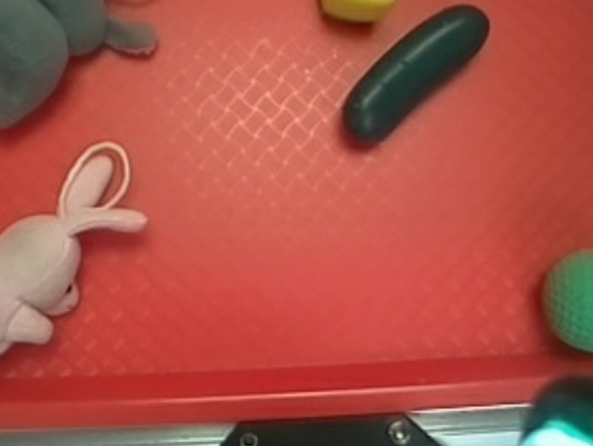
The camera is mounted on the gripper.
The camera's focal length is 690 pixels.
Q1. How distant is the point at (98,204) from the red tray at pixel (270,332)? (Unit: metres) A rough figure will do.
A1. 0.09m

Q2. The red tray at pixel (270,332) — depth? (Unit: metres) A rough figure will do.
A2. 0.28m

Q3. Give the depth of the point at (372,191) relative to the camera. (Unit: metres) A rough figure will do.
A3. 0.28m

Q4. What's the range from the camera to the point at (469,359)? (Unit: metres) A rough figure will do.
A4. 0.28m

Q5. Would you say the point at (202,405) sits under 0.6m away from the camera?
A5. yes

